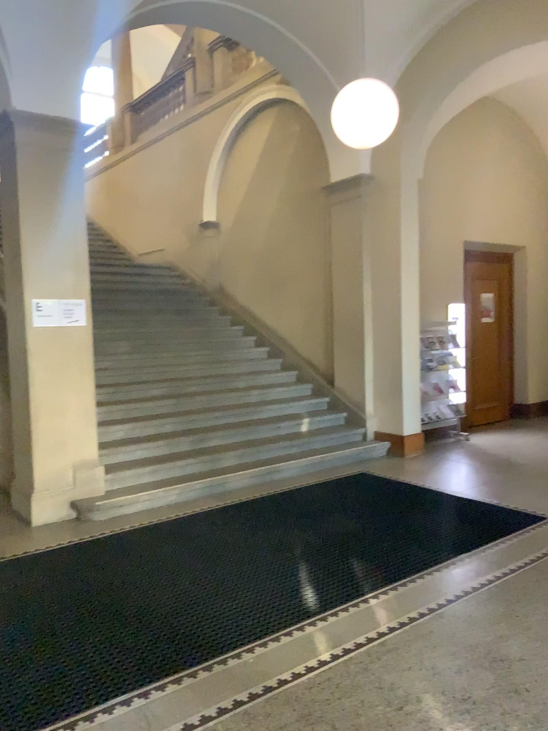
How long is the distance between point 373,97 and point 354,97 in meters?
0.15

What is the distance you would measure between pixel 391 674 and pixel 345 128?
3.68 metres

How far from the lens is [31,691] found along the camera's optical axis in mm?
2602

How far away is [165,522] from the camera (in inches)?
192

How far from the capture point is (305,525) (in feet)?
15.4

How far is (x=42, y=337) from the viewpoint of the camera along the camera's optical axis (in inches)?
196

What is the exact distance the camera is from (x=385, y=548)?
13.6 ft

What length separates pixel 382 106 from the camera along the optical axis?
457cm

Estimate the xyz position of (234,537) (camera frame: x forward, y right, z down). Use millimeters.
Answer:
(4473, -285, 1320)

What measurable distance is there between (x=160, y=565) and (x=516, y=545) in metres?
2.39

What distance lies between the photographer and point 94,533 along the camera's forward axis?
15.1ft

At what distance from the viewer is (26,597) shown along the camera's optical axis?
3.54 metres

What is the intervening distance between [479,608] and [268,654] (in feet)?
3.93

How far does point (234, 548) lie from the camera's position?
13.9ft

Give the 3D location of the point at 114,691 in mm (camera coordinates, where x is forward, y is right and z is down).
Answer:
(2600, -679, 1427)

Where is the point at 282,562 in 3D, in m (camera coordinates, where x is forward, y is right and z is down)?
(3.96, 0.06, 1.34)

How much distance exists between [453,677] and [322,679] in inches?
22.6
